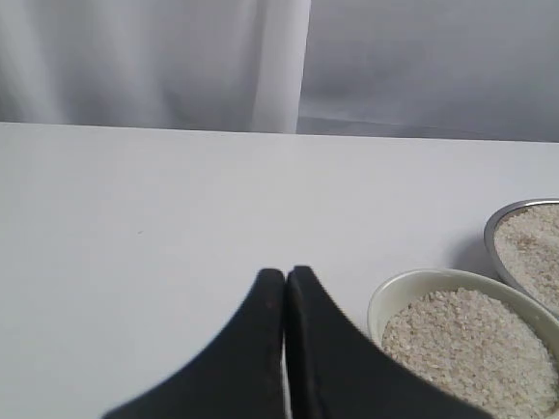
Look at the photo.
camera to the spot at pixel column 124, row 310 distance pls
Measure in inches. 14.7
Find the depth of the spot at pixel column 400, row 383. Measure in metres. 0.067
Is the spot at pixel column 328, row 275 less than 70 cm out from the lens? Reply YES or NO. YES
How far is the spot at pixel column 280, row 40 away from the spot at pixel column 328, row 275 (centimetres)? 33.7
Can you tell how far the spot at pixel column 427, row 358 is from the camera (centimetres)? 32.1
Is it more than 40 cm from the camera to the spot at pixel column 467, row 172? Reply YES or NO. YES
